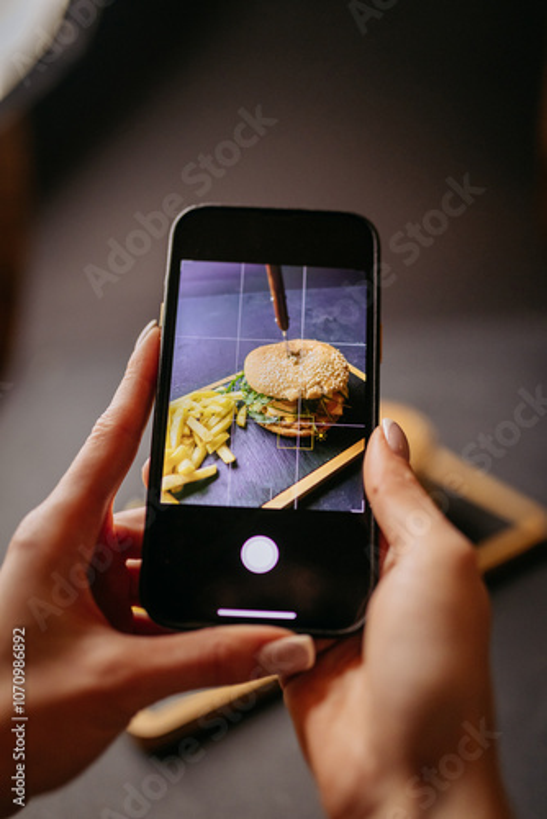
Would the black smartphone at pixel (266, 421) go between two walls 2 inches apart? Write 1 for yes and 0 for no.
0
Length of the black smartphone at pixel (266, 421)? No need to be exact.
6 inches
